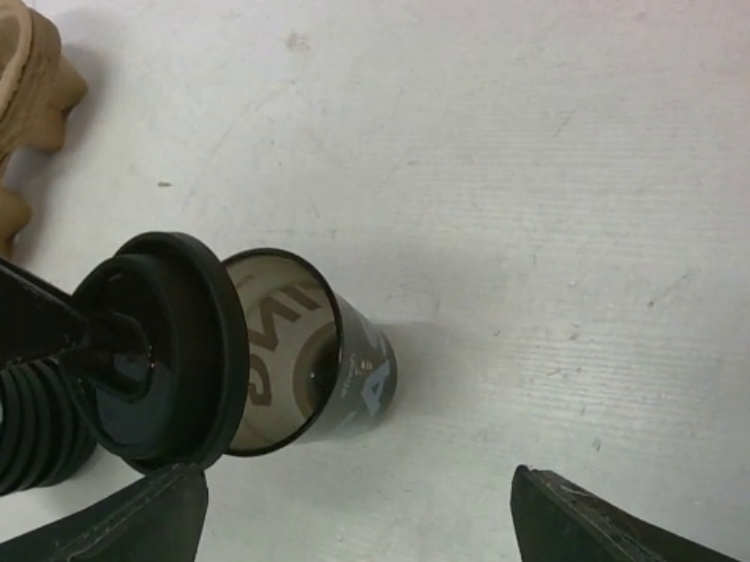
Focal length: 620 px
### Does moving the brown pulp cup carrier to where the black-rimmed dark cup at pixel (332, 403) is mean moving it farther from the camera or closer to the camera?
Closer

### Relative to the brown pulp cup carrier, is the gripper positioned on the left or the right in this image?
Right

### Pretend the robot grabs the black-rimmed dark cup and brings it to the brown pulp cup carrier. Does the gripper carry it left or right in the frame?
Left

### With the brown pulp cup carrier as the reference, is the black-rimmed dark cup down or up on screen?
Down

